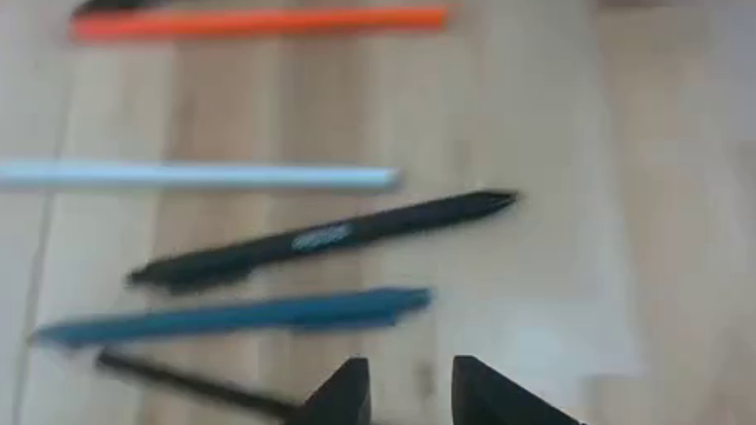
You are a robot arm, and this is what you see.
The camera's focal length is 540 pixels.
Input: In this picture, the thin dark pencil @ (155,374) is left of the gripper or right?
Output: left
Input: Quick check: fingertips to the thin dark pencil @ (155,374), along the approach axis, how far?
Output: 7.4 centimetres
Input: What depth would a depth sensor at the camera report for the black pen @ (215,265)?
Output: 19.9 centimetres
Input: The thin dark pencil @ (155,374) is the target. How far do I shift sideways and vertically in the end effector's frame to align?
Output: 8.4 centimetres left and 4.3 centimetres down
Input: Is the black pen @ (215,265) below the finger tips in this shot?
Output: no
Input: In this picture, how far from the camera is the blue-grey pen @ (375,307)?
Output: 19.0 centimetres
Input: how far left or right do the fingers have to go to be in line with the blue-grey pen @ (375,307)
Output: 0.5 centimetres left
